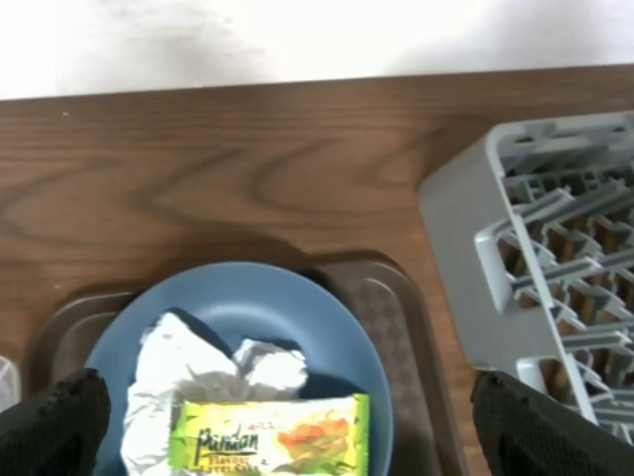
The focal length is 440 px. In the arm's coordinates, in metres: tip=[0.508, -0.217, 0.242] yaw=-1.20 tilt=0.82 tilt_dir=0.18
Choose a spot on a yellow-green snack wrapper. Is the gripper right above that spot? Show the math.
Yellow-green snack wrapper: pixel (253, 440)
Where the gripper would land: (223, 394)
Offset right in the image ≈ 0.022 m
Offset up in the image ≈ -0.029 m
Image right, in the arm's axes = (cos(yaw), sin(yaw)) = (cos(-1.20), sin(-1.20)) = (0.362, -0.932)
Image up, in the arm's axes = (-sin(yaw), cos(yaw)) = (0.932, 0.362)
Move = offset right · image right + offset up · image up = 0.022 · (0.362, -0.932) + (-0.029) · (0.932, 0.362) = (-0.019, -0.031) m
Goal = tip + move = (0.508, -0.217) + (-0.019, -0.031) = (0.489, -0.248) m
Distance to move = √((-0.019)² + (-0.031)²) = 0.036 m
Lined up (within 0.02 m)? 0.036 ≥ 0.02, so no
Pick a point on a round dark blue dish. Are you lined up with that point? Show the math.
Round dark blue dish: pixel (238, 300)
Where the gripper would land: (223, 394)
Offset right in the image ≈ 0.007 m
Offset up in the image ≈ 0.066 m
Image right, in the arm's axes = (cos(yaw), sin(yaw)) = (cos(-1.20), sin(-1.20)) = (0.362, -0.932)
Image up, in the arm's axes = (-sin(yaw), cos(yaw)) = (0.932, 0.362)
Move = offset right · image right + offset up · image up = 0.007 · (0.362, -0.932) + 0.066 · (0.932, 0.362) = (0.064, 0.017) m
Goal = tip + move = (0.508, -0.217) + (0.064, 0.017) = (0.572, -0.200) m
Distance to move = √(0.064² + 0.017²) = 0.066 m
Lined up (within 0.02 m)? 0.066 ≥ 0.02, so no
